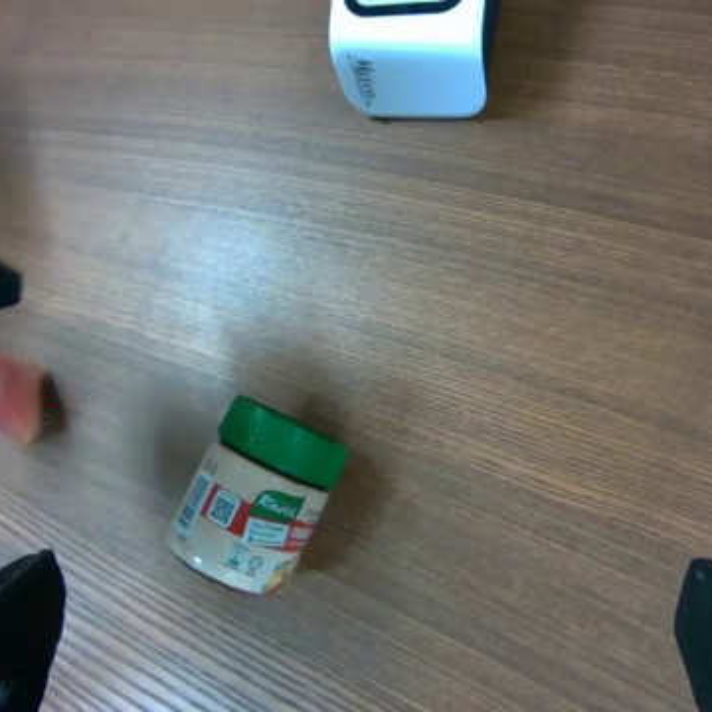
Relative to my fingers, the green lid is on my left.
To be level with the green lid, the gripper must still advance 188 millimetres.
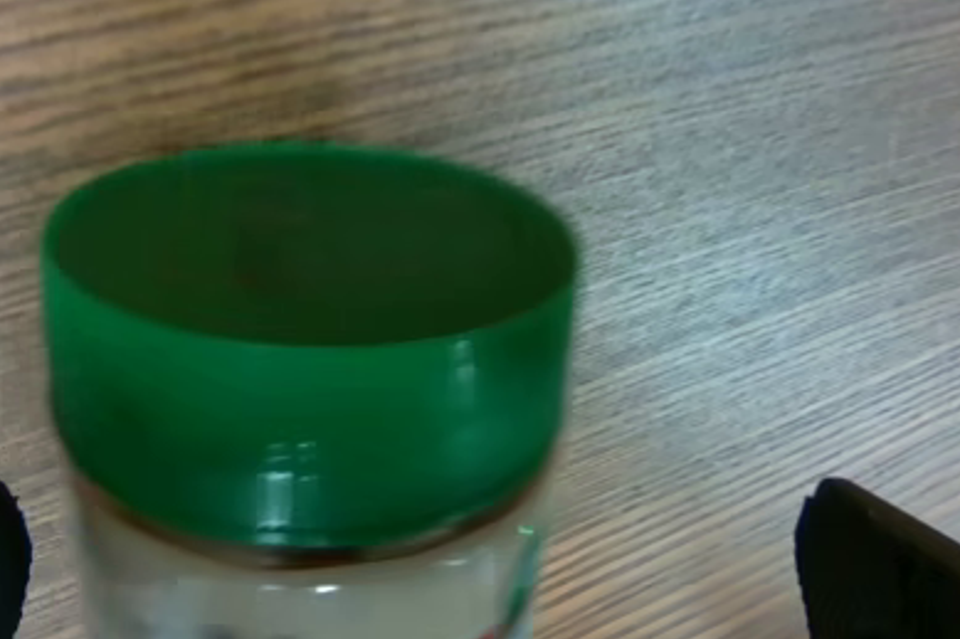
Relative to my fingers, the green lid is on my left.
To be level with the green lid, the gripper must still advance 10 millimetres.
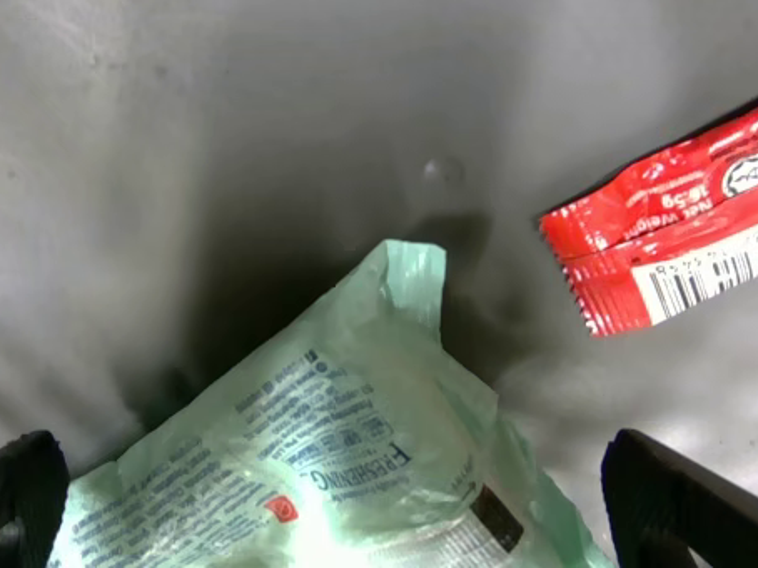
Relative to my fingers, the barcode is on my right.
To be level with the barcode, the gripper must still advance 15 millimetres.
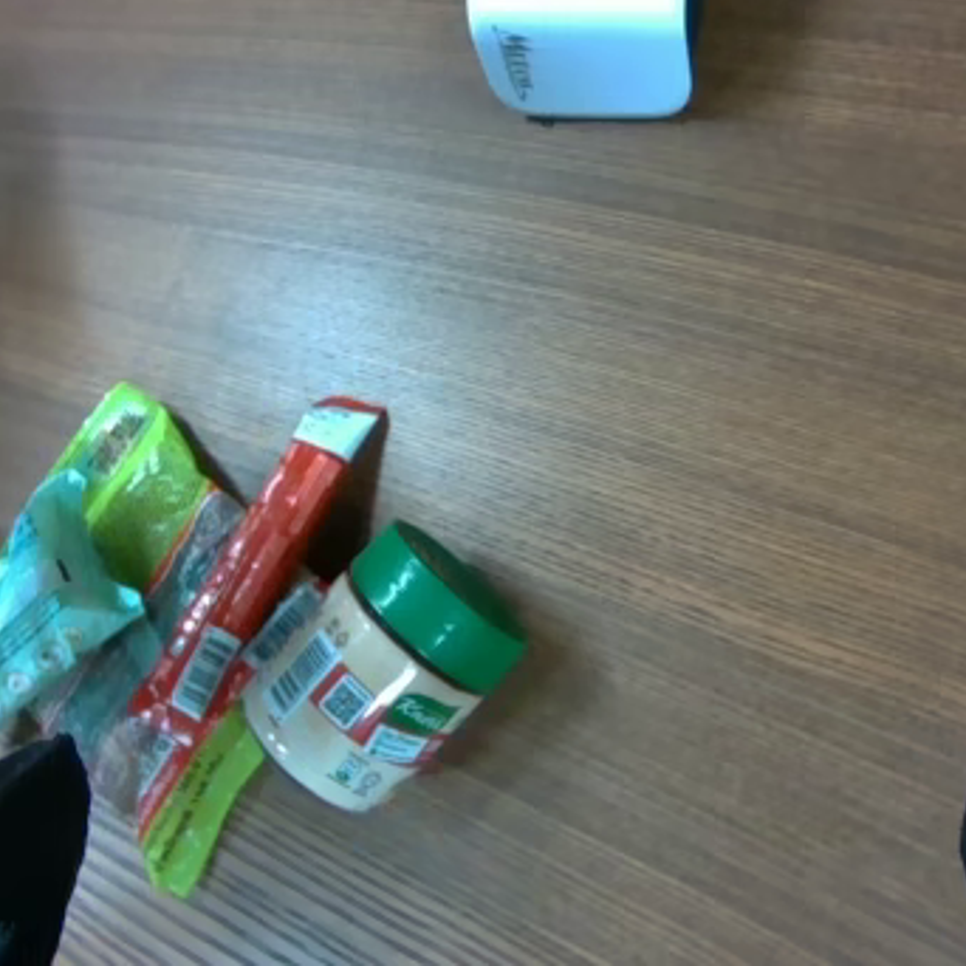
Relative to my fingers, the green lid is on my left.
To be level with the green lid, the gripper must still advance 177 millimetres.
